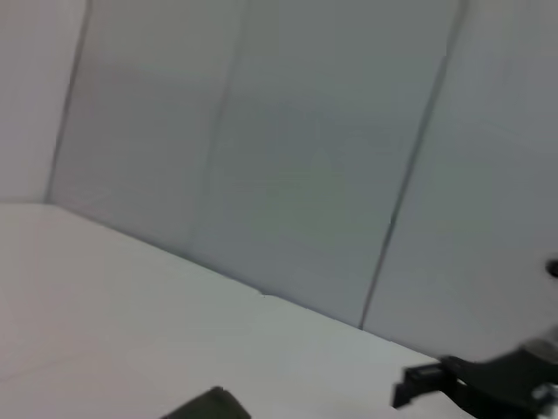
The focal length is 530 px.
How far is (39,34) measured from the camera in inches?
41.17

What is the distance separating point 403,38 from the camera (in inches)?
33.72

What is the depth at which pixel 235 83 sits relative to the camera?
3.245 feet

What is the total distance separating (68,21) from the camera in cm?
108.9

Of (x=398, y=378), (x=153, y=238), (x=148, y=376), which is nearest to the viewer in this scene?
(x=148, y=376)

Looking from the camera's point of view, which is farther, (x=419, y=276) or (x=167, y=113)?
(x=167, y=113)

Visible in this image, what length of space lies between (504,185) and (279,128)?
38.4 cm

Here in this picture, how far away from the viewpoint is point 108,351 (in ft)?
1.961

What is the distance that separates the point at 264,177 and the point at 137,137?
300mm

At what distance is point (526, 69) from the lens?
30.97 inches

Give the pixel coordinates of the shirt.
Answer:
(208,407)

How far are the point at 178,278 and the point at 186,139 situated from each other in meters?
0.283

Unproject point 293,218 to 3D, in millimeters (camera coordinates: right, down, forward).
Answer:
(36, 10, 947)

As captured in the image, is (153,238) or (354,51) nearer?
(354,51)

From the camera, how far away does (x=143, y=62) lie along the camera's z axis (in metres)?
1.075

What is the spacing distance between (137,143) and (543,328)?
2.626ft

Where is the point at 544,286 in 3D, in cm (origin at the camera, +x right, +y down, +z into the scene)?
(39.8, 10.8, 78.7)

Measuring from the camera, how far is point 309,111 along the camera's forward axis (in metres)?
0.929
